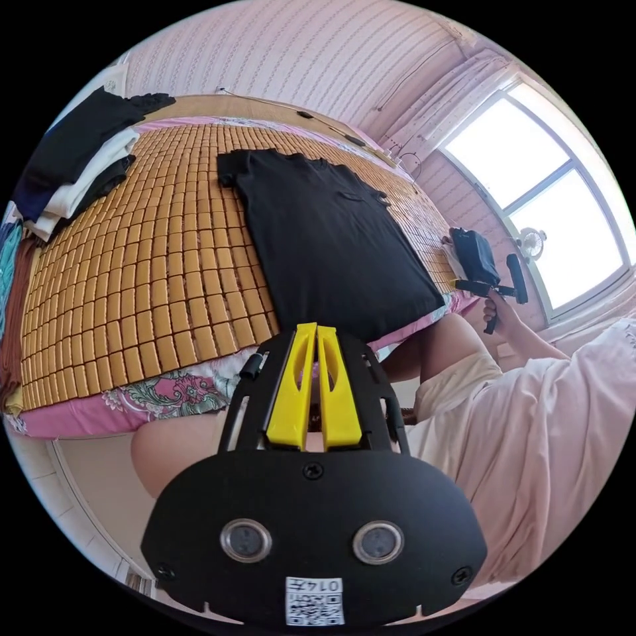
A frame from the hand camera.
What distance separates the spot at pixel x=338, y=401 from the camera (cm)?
7.3 cm

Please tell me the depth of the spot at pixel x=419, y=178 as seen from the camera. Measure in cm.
138.6 cm

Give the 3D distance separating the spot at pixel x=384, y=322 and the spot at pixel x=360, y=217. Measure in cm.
28.8 cm

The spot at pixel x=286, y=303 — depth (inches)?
9.9 in

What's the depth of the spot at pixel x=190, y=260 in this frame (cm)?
20.7 cm

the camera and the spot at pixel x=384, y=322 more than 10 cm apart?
yes

